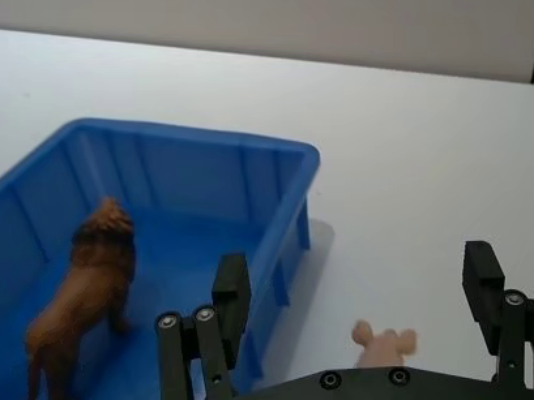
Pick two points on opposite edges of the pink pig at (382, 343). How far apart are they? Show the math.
Real size ≈ 2.7 cm
Endpoints: (359, 343), (415, 343)
Apparent size = 415 - 359 = 56 px
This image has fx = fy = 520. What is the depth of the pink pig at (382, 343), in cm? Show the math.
Distance from the camera = focal length * real size / apparent size = 520 * 2.7 / 56 = 25.1 cm
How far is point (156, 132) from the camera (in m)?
0.343
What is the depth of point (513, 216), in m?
0.375
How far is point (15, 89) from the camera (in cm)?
54.1
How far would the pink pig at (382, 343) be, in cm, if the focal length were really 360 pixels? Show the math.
Distance from the camera = focal length * real size / apparent size = 360 * 2.7 / 56 = 17.4 cm
